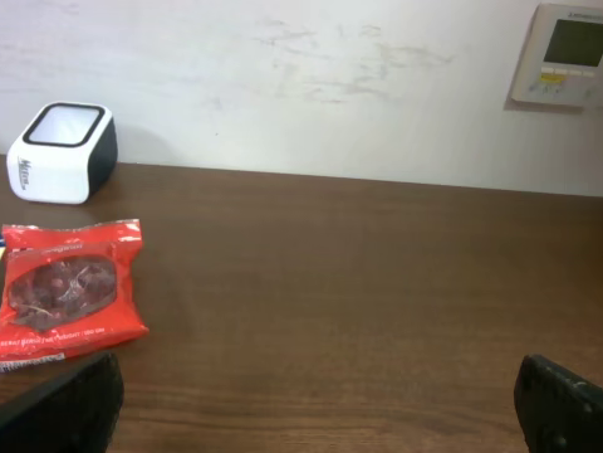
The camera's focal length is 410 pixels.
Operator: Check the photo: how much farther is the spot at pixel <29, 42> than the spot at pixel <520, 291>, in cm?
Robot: Something like 12.9 centimetres.
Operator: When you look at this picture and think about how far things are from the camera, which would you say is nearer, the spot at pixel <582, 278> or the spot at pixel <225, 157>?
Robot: That would be the spot at pixel <582, 278>.
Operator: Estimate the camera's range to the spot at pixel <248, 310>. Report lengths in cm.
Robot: It's roughly 35.8 centimetres from the lens.
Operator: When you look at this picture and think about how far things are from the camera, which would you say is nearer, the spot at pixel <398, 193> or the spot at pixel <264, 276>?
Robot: the spot at pixel <264, 276>
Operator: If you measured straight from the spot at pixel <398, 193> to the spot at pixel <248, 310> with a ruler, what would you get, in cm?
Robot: About 34.0 centimetres, straight-line.
